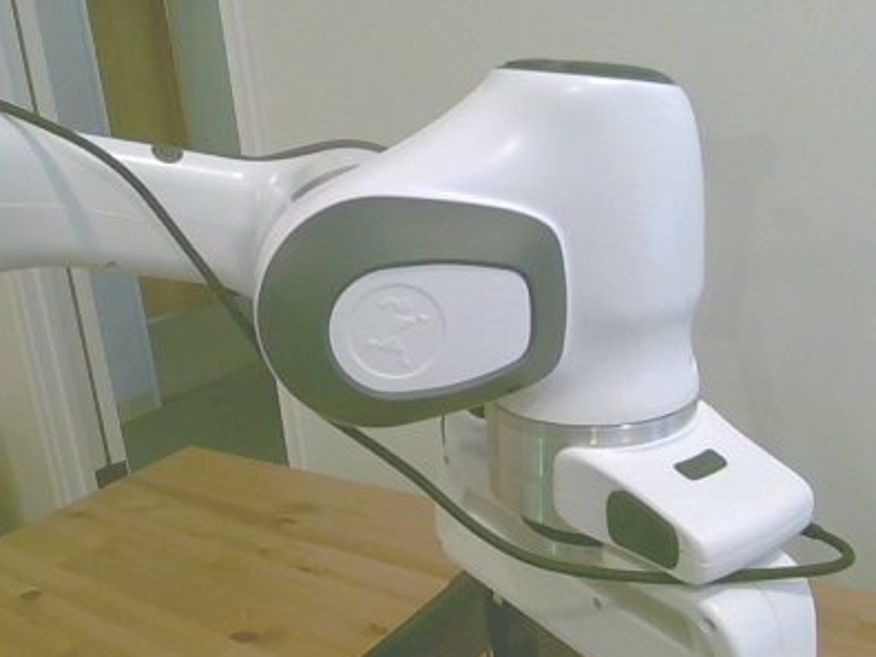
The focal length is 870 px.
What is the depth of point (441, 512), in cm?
46.0
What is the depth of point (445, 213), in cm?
29.0
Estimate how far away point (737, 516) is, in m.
0.299
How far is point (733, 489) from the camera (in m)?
0.310
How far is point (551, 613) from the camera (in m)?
0.395
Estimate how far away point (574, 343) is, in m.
0.315
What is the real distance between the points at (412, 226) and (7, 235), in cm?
18.3
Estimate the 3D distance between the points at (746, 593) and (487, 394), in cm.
11.2
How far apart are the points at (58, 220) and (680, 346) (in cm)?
26.3
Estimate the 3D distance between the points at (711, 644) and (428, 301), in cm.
16.4
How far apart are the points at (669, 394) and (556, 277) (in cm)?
7.0
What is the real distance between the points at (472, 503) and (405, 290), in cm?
18.4
